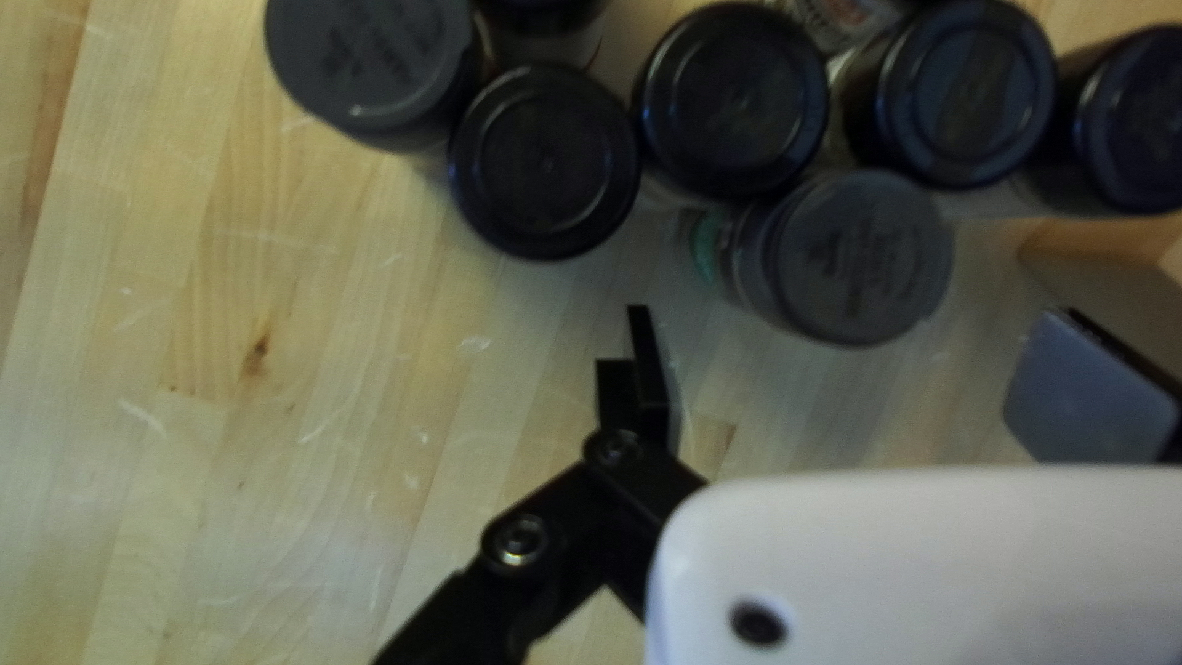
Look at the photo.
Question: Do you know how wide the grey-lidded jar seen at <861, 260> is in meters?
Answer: About 0.052 meters.

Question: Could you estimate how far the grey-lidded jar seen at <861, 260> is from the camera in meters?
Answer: About 0.150 meters.

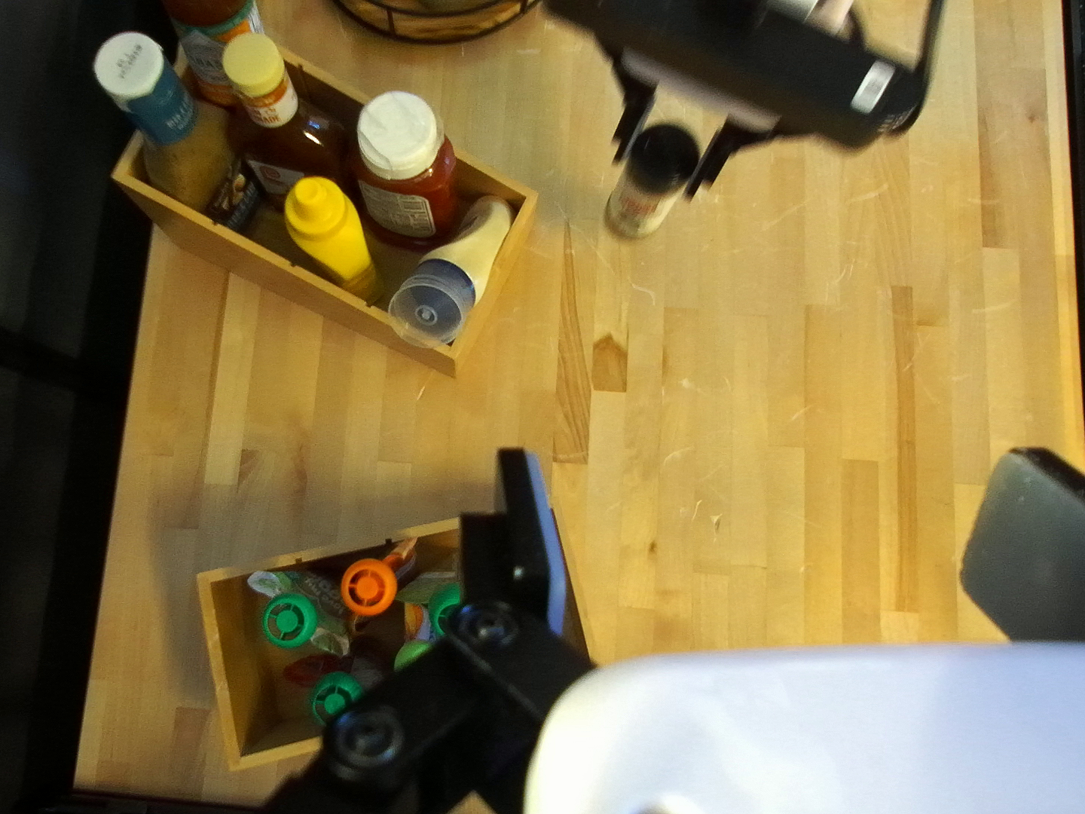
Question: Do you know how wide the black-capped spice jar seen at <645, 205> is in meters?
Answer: About 0.042 meters.

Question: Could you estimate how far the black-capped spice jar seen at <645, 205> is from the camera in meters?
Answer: About 0.548 meters.

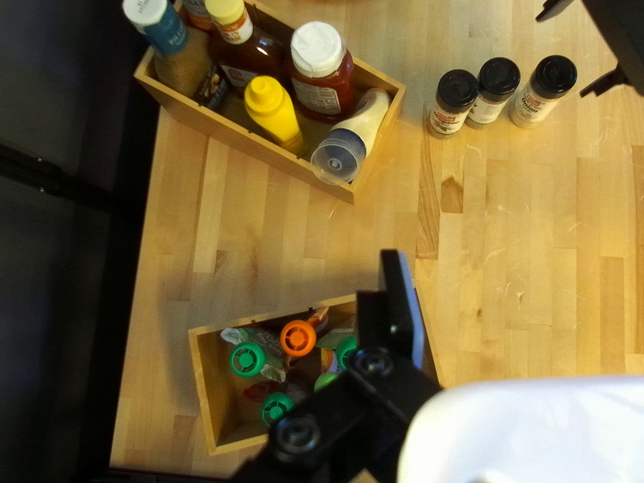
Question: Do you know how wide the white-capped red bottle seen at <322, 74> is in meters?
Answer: About 0.068 meters.

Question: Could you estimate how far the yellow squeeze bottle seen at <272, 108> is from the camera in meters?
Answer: About 0.523 meters.

